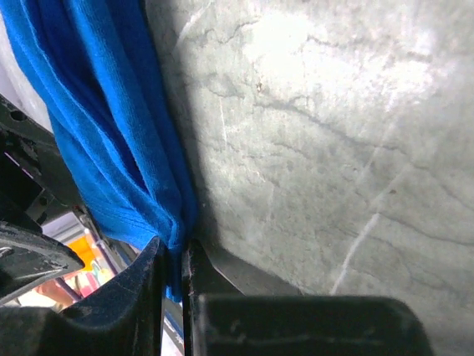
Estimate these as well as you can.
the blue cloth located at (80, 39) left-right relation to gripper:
left
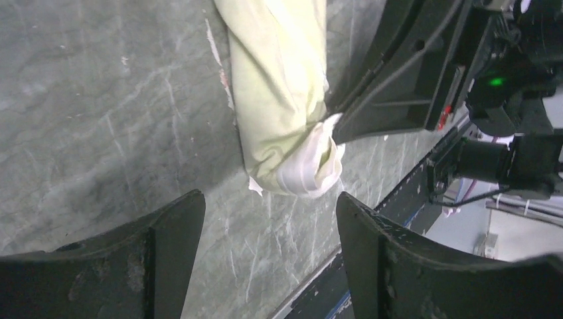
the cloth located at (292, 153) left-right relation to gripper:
right
